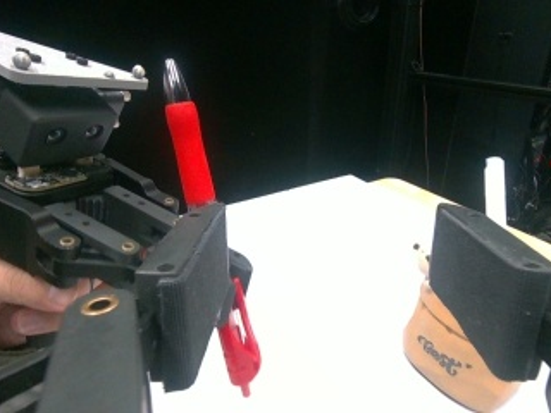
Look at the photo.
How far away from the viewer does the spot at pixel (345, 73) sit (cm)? 133
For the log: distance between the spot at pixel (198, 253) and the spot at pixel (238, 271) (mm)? 89
